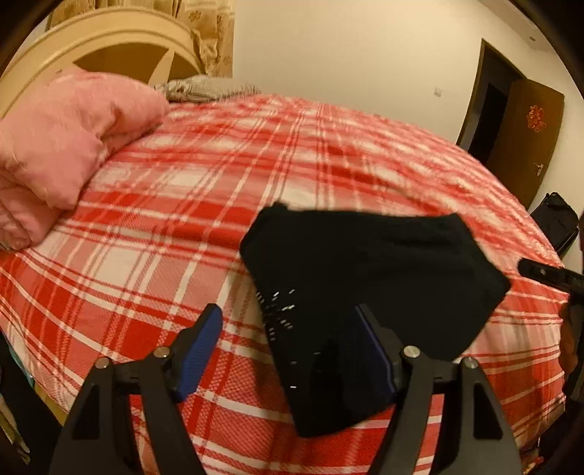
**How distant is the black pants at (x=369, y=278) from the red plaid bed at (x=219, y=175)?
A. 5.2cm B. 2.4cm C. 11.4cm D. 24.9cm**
D

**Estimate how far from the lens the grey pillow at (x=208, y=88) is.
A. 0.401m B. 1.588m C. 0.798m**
C

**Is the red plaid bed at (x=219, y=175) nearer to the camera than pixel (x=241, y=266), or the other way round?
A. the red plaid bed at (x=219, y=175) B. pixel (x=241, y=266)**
B

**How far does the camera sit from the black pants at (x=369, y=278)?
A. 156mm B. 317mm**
A

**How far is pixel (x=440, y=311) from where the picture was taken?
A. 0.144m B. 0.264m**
A

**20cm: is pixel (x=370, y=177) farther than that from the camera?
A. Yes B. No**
A

